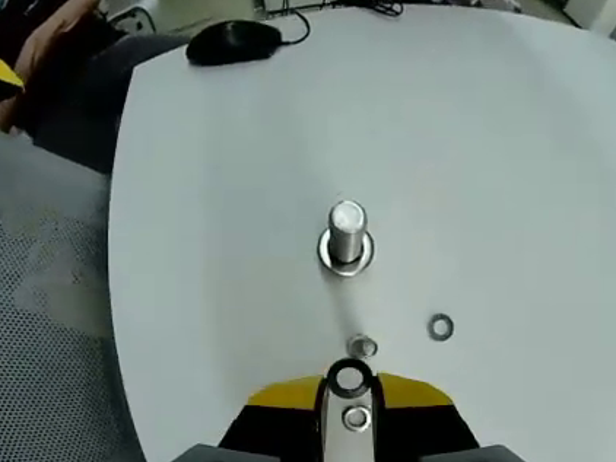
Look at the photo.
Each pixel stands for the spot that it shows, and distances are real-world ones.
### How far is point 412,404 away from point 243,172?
Approximately 0.211 m

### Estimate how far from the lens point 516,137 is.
Approximately 0.239 m

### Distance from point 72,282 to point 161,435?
Approximately 0.155 m

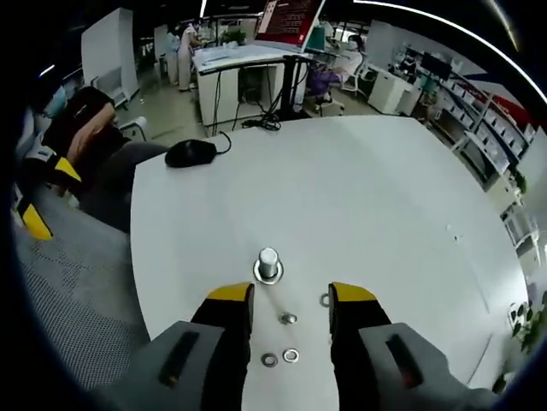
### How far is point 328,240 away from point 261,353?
Approximately 0.179 m

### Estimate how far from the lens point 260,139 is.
Approximately 0.378 m

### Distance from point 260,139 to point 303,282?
Approximately 0.304 m

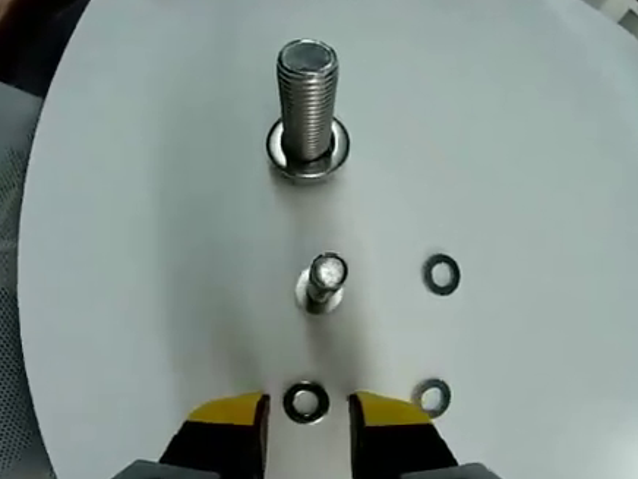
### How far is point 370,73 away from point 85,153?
Approximately 0.182 m

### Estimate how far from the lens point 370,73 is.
Approximately 0.165 m

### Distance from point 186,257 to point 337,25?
Approximately 0.179 m

